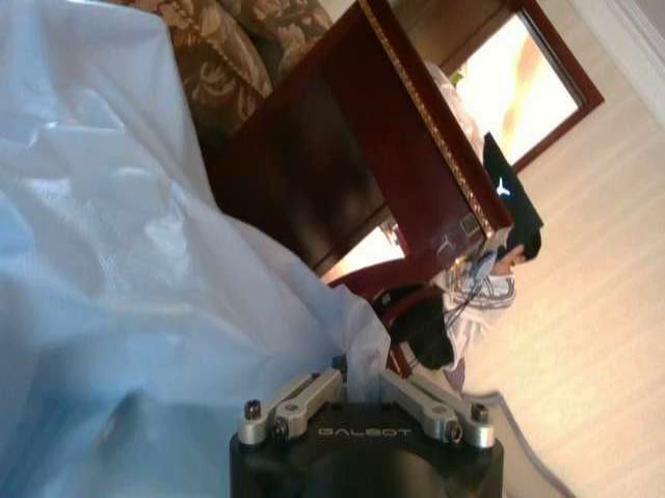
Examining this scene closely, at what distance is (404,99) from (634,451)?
2619 millimetres

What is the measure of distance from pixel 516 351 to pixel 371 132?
2.257 meters

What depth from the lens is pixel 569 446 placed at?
2.298 metres

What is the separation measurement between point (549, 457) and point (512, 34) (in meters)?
2.375

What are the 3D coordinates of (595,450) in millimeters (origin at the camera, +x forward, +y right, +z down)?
(2245, 1725, 984)

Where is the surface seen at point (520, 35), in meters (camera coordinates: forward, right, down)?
(2.625, 1.427, -1.283)

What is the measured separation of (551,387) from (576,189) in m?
1.071

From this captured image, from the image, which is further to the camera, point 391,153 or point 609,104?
point 609,104

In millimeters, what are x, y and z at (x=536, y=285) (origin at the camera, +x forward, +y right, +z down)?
(2426, 1435, 170)

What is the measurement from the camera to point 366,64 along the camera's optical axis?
69.6 cm

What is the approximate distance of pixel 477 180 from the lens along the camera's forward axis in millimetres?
615

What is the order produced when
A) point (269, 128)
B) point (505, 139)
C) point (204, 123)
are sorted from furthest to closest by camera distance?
point (505, 139)
point (204, 123)
point (269, 128)

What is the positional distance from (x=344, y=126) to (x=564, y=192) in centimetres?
235.5

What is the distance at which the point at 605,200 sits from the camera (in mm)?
2337

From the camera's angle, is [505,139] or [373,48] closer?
[373,48]

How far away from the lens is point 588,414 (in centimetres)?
226.8

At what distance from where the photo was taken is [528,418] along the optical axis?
2389mm

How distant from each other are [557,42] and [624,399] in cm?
194.6

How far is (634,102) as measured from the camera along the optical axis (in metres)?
2.335

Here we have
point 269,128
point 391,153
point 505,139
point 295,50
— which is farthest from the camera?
point 505,139

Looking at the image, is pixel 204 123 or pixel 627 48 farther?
pixel 627 48

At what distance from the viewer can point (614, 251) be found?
2.291m

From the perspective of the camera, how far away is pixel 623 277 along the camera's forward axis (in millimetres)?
2259
